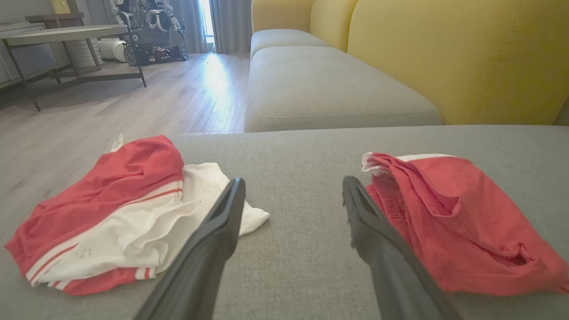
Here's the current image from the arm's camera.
the table at [64, 34] depth (from camera): 1.57 m.
farther one between the spot at [333, 110] and the spot at [332, 6]: The spot at [332, 6].
camera range to the spot at [52, 11]: 2.32 m.
Distance (the spot at [332, 6], the table at [64, 34]): 1.83 m.
d(the spot at [122, 18], the spot at [404, 32]): 3.33 m.
point-to-point distance the spot at [52, 11]–the spot at [20, 56]: 0.94 m.
